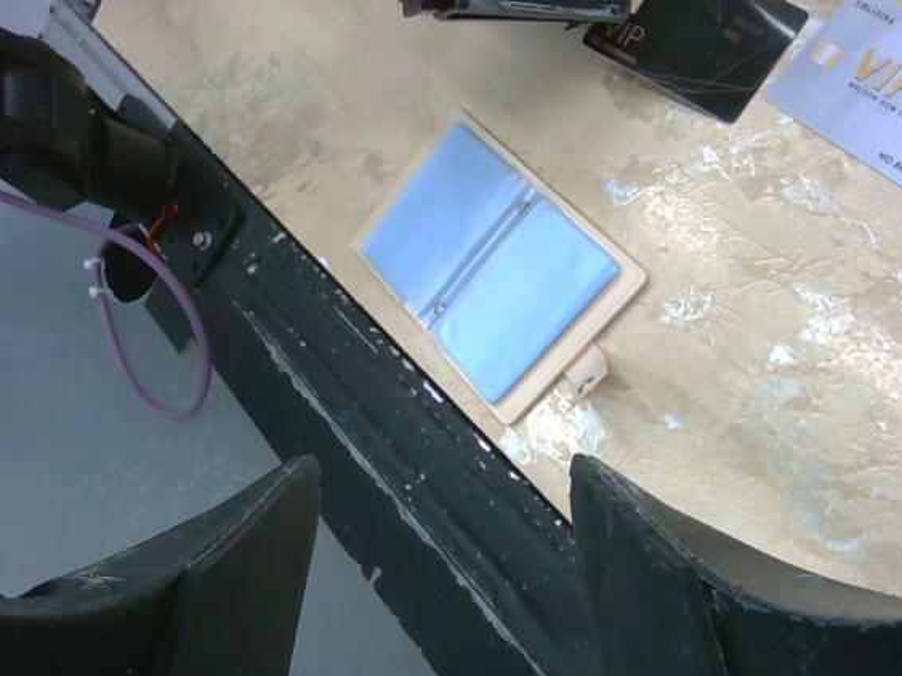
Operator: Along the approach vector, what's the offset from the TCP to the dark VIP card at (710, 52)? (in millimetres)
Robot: About 226 mm.
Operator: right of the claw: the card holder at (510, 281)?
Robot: Yes
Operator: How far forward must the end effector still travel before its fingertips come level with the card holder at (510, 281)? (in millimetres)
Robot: Roughly 176 mm.
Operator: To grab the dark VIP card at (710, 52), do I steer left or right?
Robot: It's right for the dark VIP card at (710, 52).
